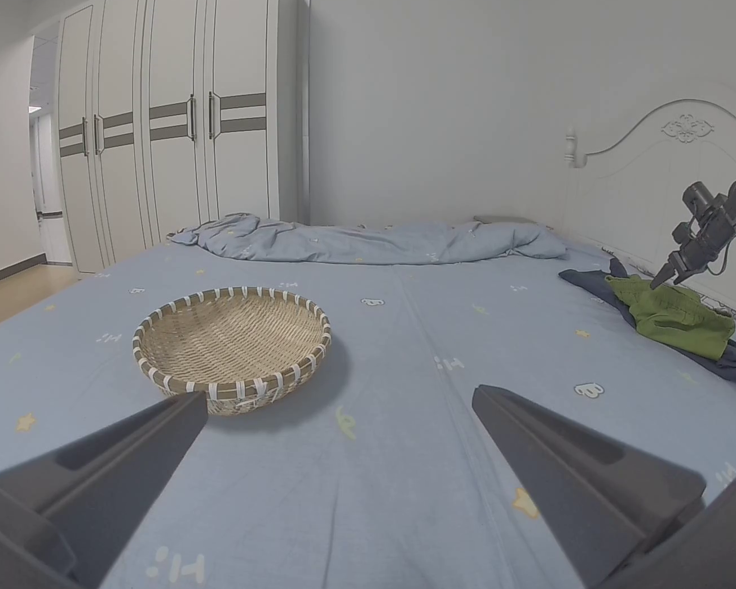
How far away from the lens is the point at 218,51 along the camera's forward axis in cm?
99.8

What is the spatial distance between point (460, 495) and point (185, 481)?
0.896 feet

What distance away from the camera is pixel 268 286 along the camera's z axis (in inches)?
27.97

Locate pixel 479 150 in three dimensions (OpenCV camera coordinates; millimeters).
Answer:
(761, -937, 1752)

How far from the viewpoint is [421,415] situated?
14.28 inches

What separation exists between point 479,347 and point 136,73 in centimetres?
193.0

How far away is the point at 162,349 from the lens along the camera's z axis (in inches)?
14.93

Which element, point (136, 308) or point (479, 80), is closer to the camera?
point (136, 308)

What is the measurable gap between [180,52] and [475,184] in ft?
6.372

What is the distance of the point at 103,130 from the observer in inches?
42.49

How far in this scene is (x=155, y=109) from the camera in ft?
3.543

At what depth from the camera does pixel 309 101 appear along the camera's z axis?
5.122 ft

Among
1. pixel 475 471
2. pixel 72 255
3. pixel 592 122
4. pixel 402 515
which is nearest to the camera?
pixel 402 515

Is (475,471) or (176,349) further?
(176,349)

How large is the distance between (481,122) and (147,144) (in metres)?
2.040

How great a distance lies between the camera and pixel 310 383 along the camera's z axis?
15.88 inches

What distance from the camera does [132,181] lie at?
122.6 centimetres

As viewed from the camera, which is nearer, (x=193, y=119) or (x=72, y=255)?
(x=193, y=119)

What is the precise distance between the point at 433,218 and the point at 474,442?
1.773 meters

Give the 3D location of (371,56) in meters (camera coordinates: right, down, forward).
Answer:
(0.055, -1.476, 1.468)

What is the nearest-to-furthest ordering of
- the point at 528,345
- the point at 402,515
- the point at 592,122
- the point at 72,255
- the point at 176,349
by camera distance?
the point at 402,515 → the point at 176,349 → the point at 528,345 → the point at 592,122 → the point at 72,255

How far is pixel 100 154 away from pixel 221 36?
3.202 feet

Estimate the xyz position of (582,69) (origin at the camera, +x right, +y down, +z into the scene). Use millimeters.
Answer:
(1156, -1108, 1053)
